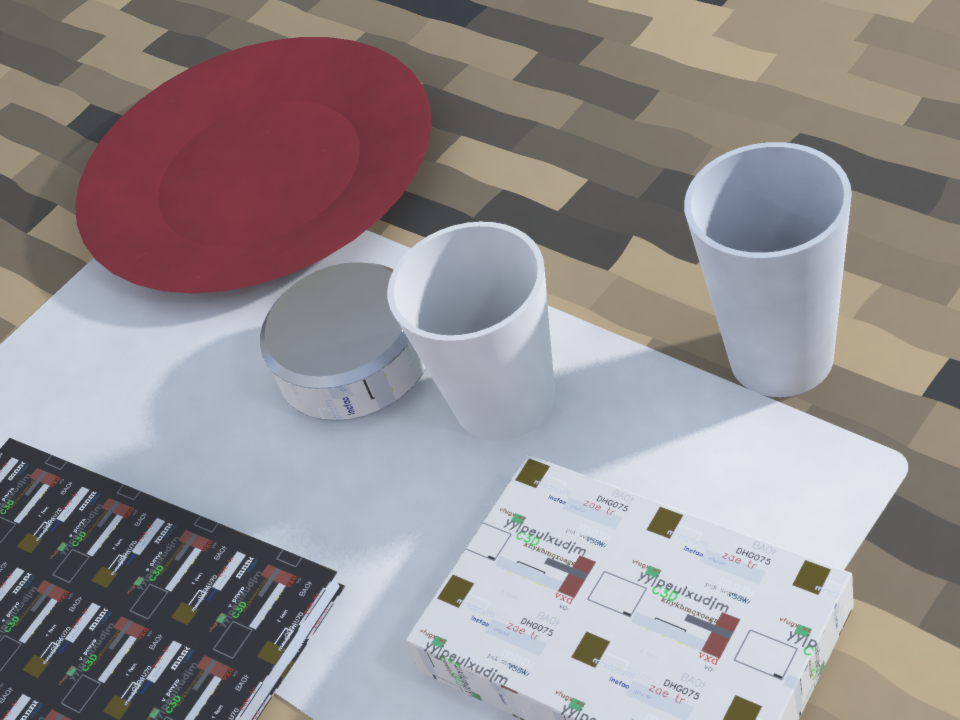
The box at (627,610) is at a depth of 23.3 in.
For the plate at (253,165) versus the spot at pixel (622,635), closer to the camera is the spot at pixel (622,635).
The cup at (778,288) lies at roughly 24.1 in from the camera.
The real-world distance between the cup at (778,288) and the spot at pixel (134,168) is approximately 17.6 in.
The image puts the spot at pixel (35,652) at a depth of 26.1 in.
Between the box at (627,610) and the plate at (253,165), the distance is 16.1 in.
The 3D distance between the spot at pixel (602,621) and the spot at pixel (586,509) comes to 2.2 in.
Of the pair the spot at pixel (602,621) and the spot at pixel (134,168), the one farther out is the spot at pixel (134,168).
